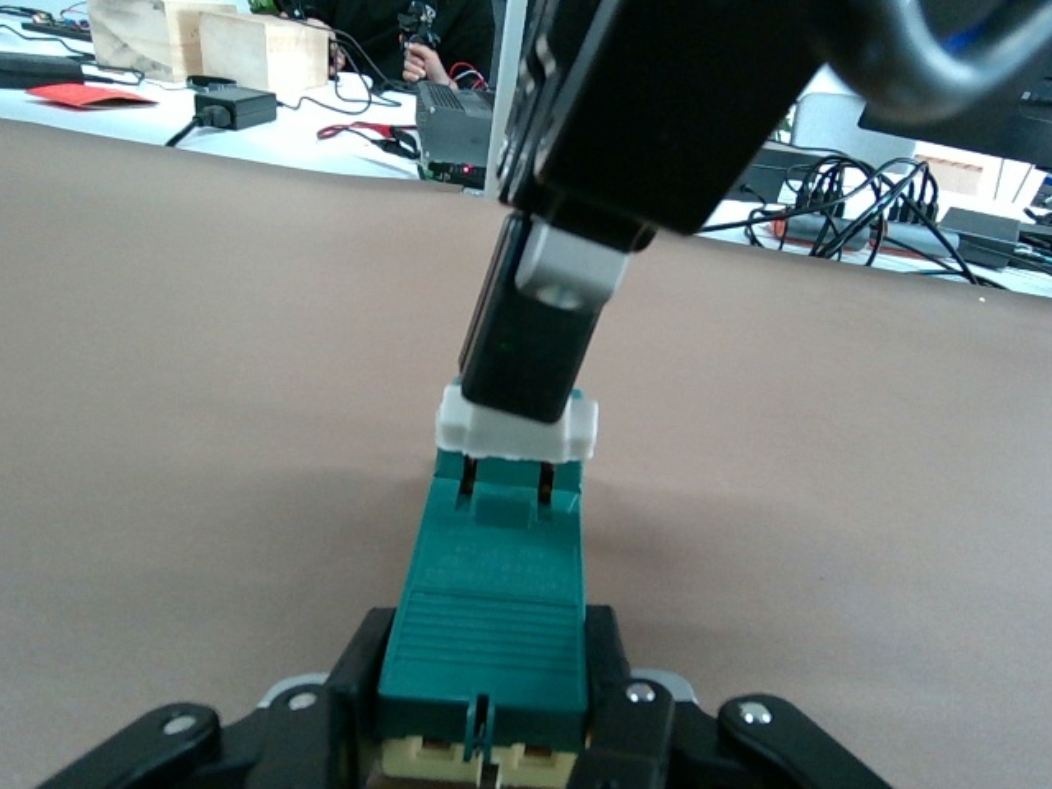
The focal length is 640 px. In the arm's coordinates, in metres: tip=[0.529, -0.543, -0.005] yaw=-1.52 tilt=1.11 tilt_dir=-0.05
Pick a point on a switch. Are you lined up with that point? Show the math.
Switch: pixel (490, 594)
Where the gripper would land if it went straight down: (491, 642)
Gap right in the picture: about -0.003 m
Gap up in the picture: about -0.007 m (measured in the arm's xy plane; from this camera angle, the point appears above the landing spot)
Picture right, in the arm's axes = (cos(yaw), sin(yaw)) = (cos(-1.52), sin(-1.52)) = (0.051, -0.999)
Picture up, in the arm's axes = (-sin(yaw), cos(yaw)) = (0.999, 0.051)
Move = gap right * picture right + gap up * picture up = -0.003 * (0.051, -0.999) + (-0.007) * (0.999, 0.051) = (-0.007, 0.003) m
New position = tip + move = (0.529, -0.543) + (-0.007, 0.003) = (0.522, -0.540) m
Length of the move = sqrt((-0.007)^2 + 0.003^2) = 0.008 m
Lined up (within 0.02 m)? 0.008 < 0.02, so yes
